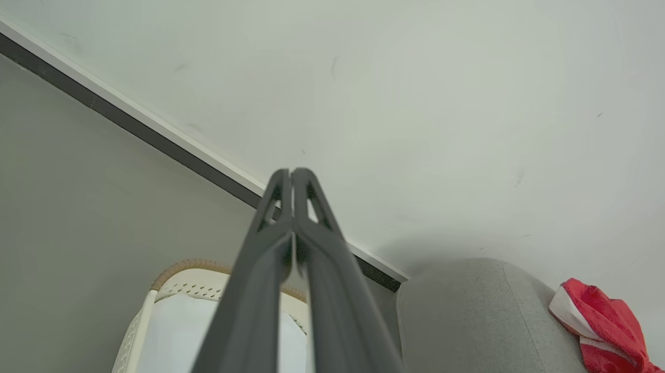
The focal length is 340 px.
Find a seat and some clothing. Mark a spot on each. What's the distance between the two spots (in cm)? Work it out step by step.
Seat: pixel (466, 318), depth ≈ 58.7 cm
Clothing: pixel (605, 333), depth ≈ 49.2 cm
Offset across the image ≈ 17.2 cm
Depth offset = 58.7 − 49.2 = 9.5 cm
Distance = √(offset across the image² + depth offset²) = √(17.2² + 9.5²) = 19.6 cm
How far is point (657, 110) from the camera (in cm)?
56.0
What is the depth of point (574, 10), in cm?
49.2
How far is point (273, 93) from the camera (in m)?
0.632
